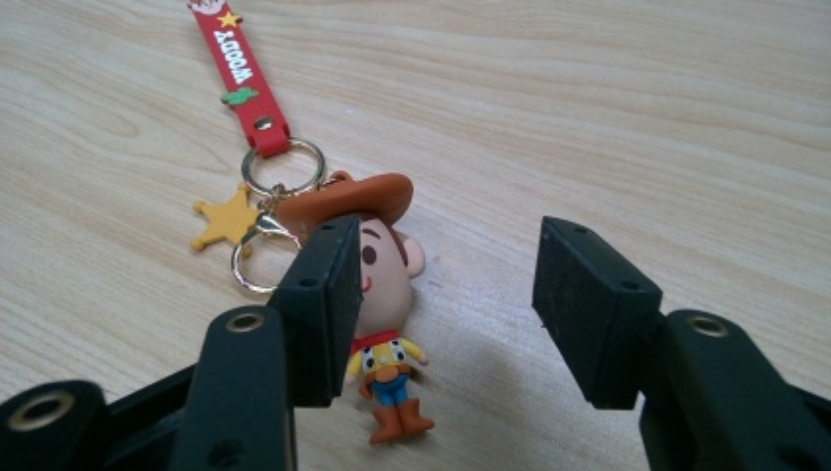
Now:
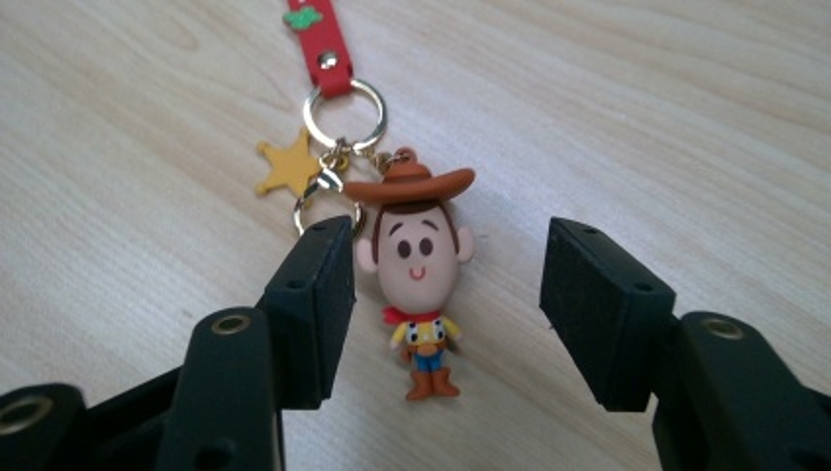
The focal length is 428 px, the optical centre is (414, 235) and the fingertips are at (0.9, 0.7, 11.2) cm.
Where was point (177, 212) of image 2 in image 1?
[103, 281]
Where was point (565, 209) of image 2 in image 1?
[512, 220]
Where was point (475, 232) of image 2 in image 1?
[425, 255]
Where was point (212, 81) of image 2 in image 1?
[151, 158]
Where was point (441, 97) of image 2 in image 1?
[376, 143]
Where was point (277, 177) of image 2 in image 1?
[214, 231]
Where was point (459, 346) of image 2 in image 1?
[424, 373]
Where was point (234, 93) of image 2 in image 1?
[172, 165]
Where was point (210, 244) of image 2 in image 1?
[139, 307]
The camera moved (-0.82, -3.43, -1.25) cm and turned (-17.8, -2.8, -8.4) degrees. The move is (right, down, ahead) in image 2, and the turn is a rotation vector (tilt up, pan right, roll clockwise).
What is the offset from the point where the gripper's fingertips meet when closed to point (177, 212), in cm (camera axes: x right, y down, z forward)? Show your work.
Match in image 1: (103, 281)
Lens distortion: small
With the camera's turn undone = (103, 281) rotated by (17.8, 2.8, 8.4) degrees = (131, 103)
Shift in y = 103 - 212 = -109 px
Pixels from centre = 103 - 235 = -132 px
Depth = (focal length * move down - pixels from centre * move ahead) / shift = (428 * (-3.43) - (-132) * (-1.25)) / (-109) = (-1468.04 - 165) / (-109) = -1633.04 / (-109) = 15.0 cm
Right of the camera = (x - centre x) * depth / focal length = (177 - 414) * 15.0 / 428 = -8.3 cm
Down from the camera = (y - centre y) * depth / focal length = (212 - 235) * 15.0 / 428 = -0.8 cm
Offset = (right, down, depth) - fingertips = (-8.3, -0.8, 15.0) - (0.9, 0.7, 11.2) = (-9.2, -1.5, 3.8) cm
Between the fingers? no
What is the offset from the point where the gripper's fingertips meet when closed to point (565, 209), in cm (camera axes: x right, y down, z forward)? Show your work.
Match in image 1: (512, 220)
Lens distortion: small
With the camera's turn undone = (512, 220) rotated by (17.8, 2.8, 8.4) degrees = (552, 98)
Shift in y = 98 - 209 = -111 px
Pixels from centre = 98 - 235 = -137 px
Depth = (focal length * move down - pixels from centre * move ahead) / shift = (428 * (-3.43) - (-137) * (-1.25)) / (-111) = (-1468.04 - 171.25) / (-111) = -1639.29 / (-111) = 14.8 cm
Right of the camera = (x - centre x) * depth / focal length = (565 - 414) * 14.8 / 428 = 5.2 cm
Down from the camera = (y - centre y) * depth / focal length = (209 - 235) * 14.8 / 428 = -0.9 cm
Offset = (right, down, depth) - fingertips = (5.2, -0.9, 14.8) - (0.9, 0.7, 11.2) = (4.3, -1.6, 3.6) cm
Between the fingers? no
